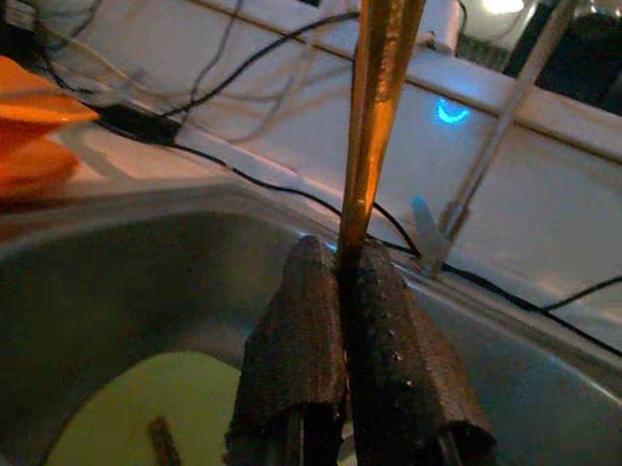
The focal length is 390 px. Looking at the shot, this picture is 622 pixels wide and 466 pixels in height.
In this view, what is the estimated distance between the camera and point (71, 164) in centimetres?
29.8

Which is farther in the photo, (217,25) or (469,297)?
(217,25)

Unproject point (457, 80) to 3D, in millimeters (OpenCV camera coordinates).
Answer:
(165, -169, 438)

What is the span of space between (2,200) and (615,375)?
20.89 inches

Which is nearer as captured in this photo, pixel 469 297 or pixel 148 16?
pixel 469 297

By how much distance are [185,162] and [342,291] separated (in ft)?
1.514

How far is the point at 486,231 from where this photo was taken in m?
0.474

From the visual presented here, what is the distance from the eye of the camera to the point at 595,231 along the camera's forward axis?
0.438 meters

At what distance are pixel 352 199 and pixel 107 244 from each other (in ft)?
0.854

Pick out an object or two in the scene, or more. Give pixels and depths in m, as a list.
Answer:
- slim amber-coloured utensil [374, 116]: 0.069 m

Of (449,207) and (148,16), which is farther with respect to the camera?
(148,16)

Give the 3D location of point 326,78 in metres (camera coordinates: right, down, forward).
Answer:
(0.019, -0.189, 0.485)

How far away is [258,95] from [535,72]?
32.2 centimetres

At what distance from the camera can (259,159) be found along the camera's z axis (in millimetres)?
535

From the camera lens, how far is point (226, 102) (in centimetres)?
53.1

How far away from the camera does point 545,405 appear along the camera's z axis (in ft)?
1.221

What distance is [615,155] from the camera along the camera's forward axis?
40.8 centimetres

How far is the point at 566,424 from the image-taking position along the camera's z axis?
36.0 cm
